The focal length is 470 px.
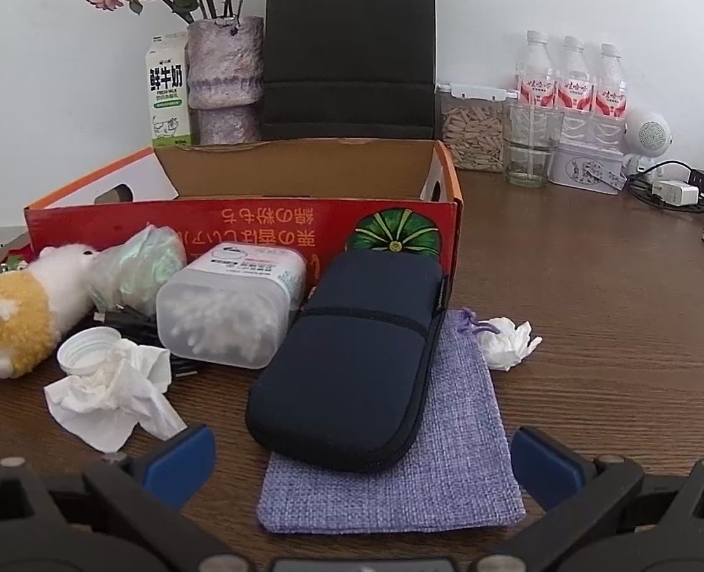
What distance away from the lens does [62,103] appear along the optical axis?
84.8cm

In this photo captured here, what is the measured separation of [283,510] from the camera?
15.7 centimetres

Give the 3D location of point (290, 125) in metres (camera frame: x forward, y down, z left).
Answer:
(0.676, -0.241, 0.092)

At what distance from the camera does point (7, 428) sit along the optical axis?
0.642 ft

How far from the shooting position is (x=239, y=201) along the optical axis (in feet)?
0.930

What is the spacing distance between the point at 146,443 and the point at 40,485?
136 mm

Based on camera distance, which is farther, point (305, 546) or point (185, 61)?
point (185, 61)

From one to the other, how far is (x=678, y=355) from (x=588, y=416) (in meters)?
0.102

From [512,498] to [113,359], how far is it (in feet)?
0.630

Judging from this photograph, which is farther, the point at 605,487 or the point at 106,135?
the point at 106,135

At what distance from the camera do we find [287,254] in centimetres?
28.0

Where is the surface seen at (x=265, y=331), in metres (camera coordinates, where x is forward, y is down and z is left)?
(0.224, 0.021, 0.041)

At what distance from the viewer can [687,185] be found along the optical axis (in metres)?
0.567

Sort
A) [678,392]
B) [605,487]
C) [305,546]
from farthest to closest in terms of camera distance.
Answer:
[678,392] → [305,546] → [605,487]

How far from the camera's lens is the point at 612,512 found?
0.066 meters

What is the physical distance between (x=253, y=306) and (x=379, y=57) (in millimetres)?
514

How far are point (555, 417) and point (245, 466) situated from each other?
14.6 centimetres

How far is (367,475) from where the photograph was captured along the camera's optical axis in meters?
0.170

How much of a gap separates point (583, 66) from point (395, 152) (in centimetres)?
39.6

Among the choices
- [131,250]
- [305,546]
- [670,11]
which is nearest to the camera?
[305,546]

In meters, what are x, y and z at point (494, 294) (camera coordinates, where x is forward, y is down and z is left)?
(0.319, 0.006, -0.099)

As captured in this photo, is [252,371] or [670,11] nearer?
[252,371]

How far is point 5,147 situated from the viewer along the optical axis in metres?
0.925
